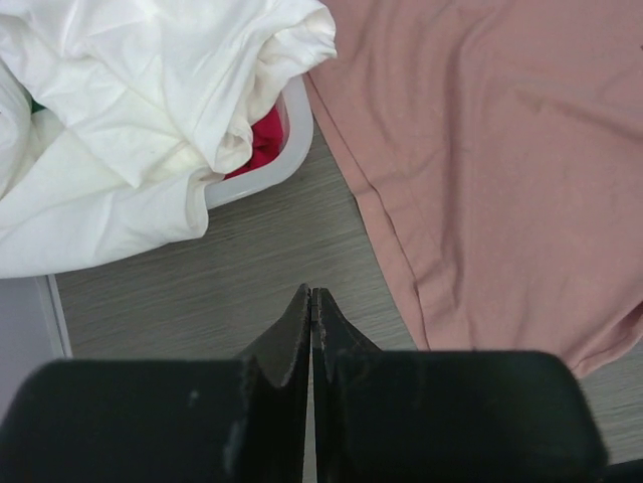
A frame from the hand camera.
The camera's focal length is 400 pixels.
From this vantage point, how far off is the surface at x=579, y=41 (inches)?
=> approximately 12.5 in
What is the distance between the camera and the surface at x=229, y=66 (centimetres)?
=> approximately 22.6 cm
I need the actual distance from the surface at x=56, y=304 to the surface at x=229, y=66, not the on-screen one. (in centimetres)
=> approximately 29.5 cm
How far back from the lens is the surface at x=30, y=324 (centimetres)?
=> approximately 38.7 cm
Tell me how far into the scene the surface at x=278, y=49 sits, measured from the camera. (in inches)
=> approximately 9.1 in
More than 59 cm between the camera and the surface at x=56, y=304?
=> no
